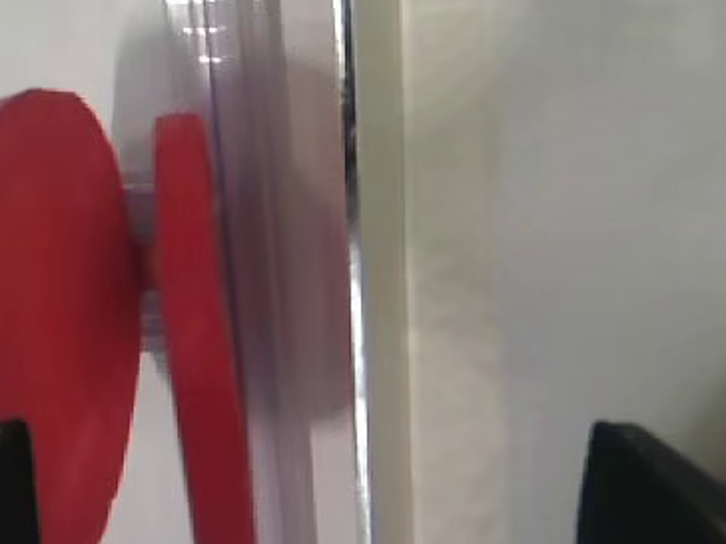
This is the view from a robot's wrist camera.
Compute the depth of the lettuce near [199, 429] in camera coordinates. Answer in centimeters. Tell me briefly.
I can't see the lettuce here.
